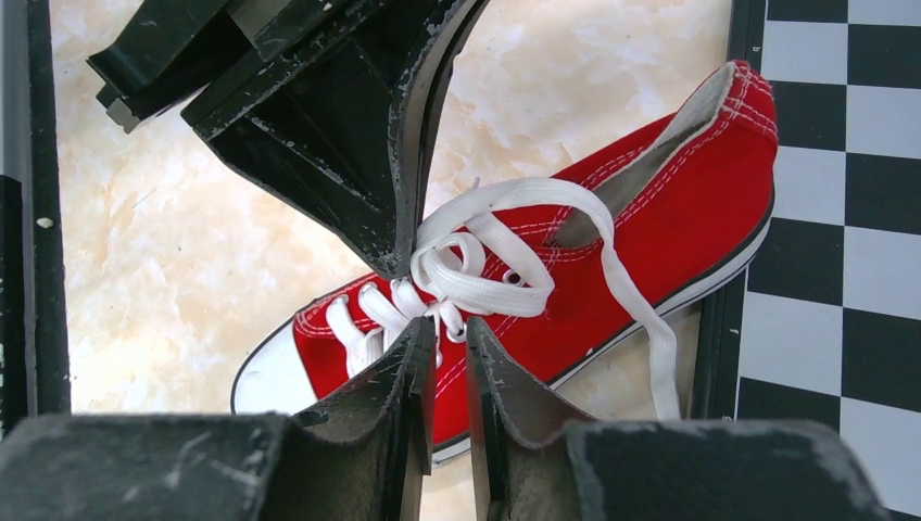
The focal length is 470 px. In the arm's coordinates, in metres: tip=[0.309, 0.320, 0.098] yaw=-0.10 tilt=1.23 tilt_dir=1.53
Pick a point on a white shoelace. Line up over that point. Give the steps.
White shoelace: at (449, 279)
Spot straight below the gripper: (477, 366)
Error right in the image: about -0.002 m
Error up in the image: about 0.018 m
Image right, in the arm's axes = (cos(yaw), sin(yaw)) = (cos(-0.10), sin(-0.10)) = (0.995, -0.100)
Image up, in the arm's axes = (-sin(yaw), cos(yaw)) = (0.100, 0.995)
Move = error right * image right + error up * image up = -0.002 * (0.995, -0.100) + 0.018 * (0.100, 0.995) = (0.000, 0.018) m
New position = tip + move = (0.309, 0.320) + (0.000, 0.018) = (0.309, 0.338) m
Length of the move = sqrt(0.000^2 + 0.018^2) = 0.018 m
Already lined up (within 0.02 m)? 0.018 < 0.02, so yes
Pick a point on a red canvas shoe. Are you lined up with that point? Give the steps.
Red canvas shoe: at (522, 261)
Spot straight below the gripper: (477, 366)
Error right in the image: about 0.023 m
Error up in the image: about 0.026 m
Image right, in the arm's axes = (cos(yaw), sin(yaw)) = (cos(-0.10), sin(-0.10)) = (0.995, -0.100)
Image up, in the arm's axes = (-sin(yaw), cos(yaw)) = (0.100, 0.995)
Move = error right * image right + error up * image up = 0.023 * (0.995, -0.100) + 0.026 * (0.100, 0.995) = (0.025, 0.024) m
New position = tip + move = (0.309, 0.320) + (0.025, 0.024) = (0.334, 0.344) m
Length of the move = sqrt(0.025^2 + 0.024^2) = 0.035 m
Lined up (within 0.02 m)? 0.035 >= 0.02, so no
